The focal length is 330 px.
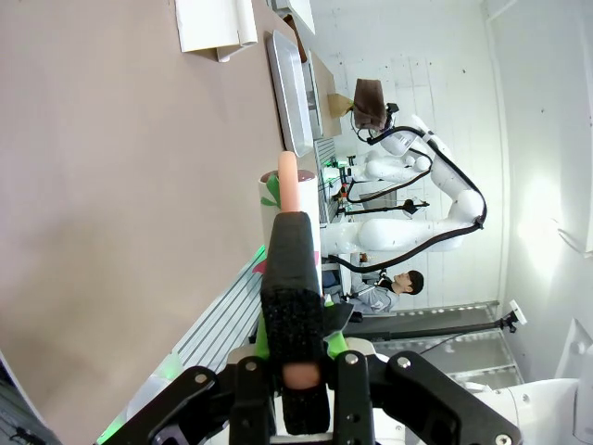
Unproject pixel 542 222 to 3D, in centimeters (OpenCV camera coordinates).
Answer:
(239.0, -16.9, 275.3)

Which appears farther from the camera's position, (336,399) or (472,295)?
(472,295)

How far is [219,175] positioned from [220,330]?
14.84 inches

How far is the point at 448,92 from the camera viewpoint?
364.5 cm

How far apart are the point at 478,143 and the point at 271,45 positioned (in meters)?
3.820

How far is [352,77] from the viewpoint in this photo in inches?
151.56

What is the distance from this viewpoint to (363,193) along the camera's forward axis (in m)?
2.928

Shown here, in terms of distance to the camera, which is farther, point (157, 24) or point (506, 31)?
point (506, 31)

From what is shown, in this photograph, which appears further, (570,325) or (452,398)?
(570,325)

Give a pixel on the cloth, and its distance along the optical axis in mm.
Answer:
(370,95), 922 mm

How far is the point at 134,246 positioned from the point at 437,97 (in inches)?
167.49

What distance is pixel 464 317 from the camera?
13.914 ft

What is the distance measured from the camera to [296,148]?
949mm

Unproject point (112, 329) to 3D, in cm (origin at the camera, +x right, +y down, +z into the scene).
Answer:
(-17.6, 8.3, 26.9)

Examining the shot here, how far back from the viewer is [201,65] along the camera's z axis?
0.451m

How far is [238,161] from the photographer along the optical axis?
579mm

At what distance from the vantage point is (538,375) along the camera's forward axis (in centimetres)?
269.0

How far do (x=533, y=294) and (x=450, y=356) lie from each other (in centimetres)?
118.3
